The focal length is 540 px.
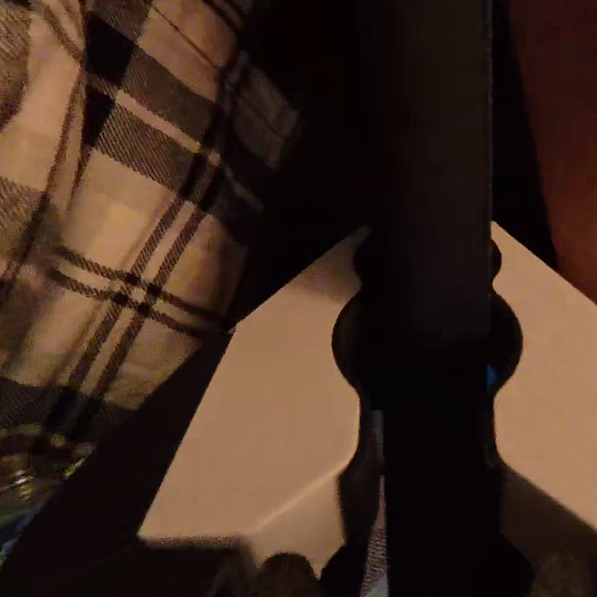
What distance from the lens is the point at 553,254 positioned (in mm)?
118

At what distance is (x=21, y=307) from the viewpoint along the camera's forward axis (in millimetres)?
105

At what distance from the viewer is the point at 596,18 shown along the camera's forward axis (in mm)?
103

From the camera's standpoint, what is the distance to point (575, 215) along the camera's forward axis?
0.369 feet

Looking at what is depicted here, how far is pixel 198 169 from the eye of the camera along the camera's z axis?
0.124 m

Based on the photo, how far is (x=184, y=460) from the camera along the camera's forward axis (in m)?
0.078

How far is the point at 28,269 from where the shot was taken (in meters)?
0.102

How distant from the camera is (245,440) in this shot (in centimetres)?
7.9

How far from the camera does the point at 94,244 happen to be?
11.5 cm
